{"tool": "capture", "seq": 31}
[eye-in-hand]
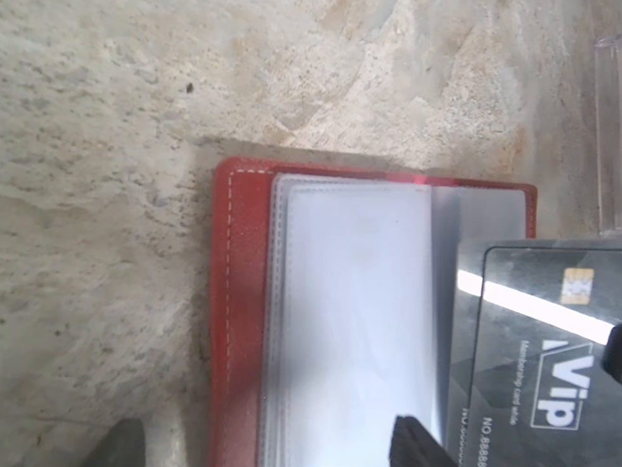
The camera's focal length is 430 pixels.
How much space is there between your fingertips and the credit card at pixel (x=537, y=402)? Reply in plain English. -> roughly 11.0 cm
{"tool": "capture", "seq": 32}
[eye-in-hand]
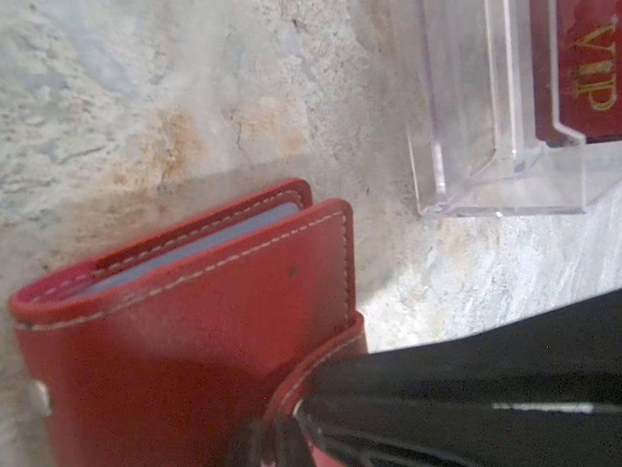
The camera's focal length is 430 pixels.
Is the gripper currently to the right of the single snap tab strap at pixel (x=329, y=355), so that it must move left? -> No
